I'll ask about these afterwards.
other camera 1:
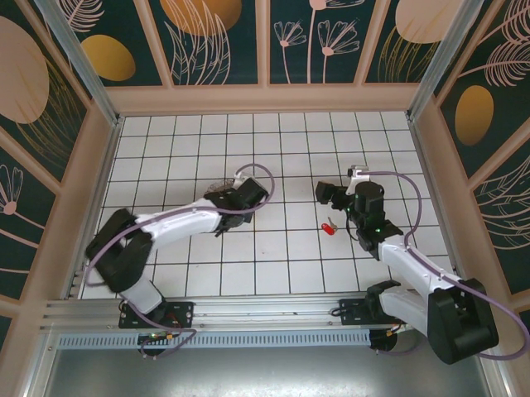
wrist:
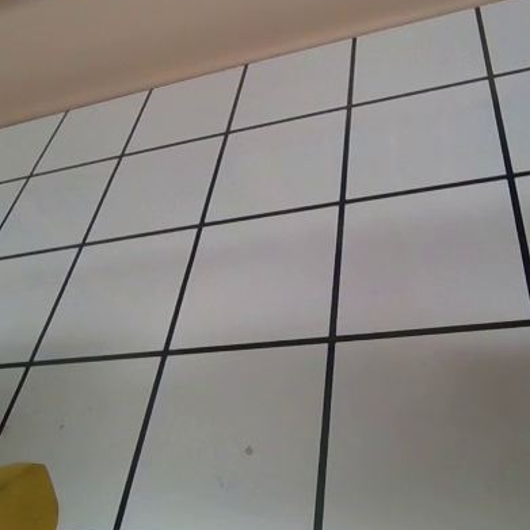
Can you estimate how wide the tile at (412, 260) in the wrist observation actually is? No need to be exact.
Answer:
Best guess: 9 centimeters.
